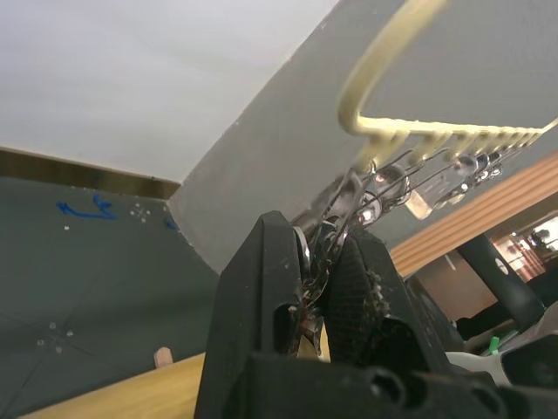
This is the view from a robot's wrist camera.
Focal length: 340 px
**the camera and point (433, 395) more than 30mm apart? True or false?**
true

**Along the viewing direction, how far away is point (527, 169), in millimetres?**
450mm

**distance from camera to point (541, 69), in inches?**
21.6in

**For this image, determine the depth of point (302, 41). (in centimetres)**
95.3cm

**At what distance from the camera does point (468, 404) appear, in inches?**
2.1in

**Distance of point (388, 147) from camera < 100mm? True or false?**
true

